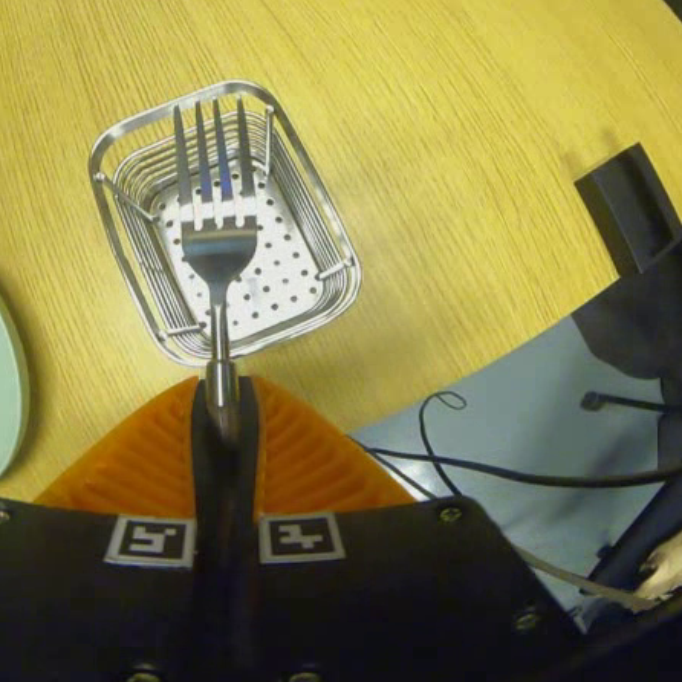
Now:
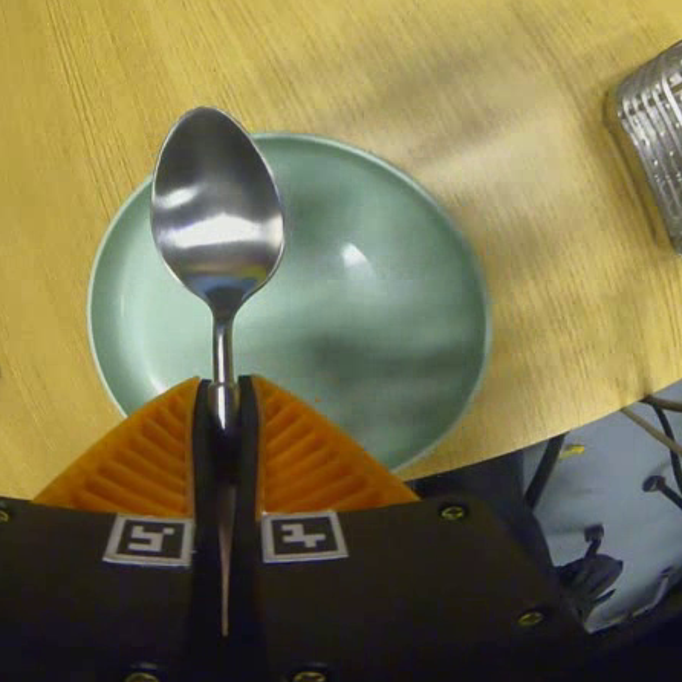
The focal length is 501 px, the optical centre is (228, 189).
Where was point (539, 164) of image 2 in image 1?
[82, 252]
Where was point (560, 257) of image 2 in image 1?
[97, 331]
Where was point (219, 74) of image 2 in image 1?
out of view
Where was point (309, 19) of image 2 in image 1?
out of view
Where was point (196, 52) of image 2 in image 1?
out of view
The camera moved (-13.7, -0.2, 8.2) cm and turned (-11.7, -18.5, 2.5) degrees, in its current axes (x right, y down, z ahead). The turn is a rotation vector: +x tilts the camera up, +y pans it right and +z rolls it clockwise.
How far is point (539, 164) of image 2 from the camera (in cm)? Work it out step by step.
Same point in image 1: (82, 252)
Lens distortion: too large to triangulate
Estimated depth ≈ 20.5 cm
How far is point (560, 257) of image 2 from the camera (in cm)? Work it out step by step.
Same point in image 1: (97, 331)
Lens distortion: too large to triangulate
Estimated depth ≈ 19.7 cm
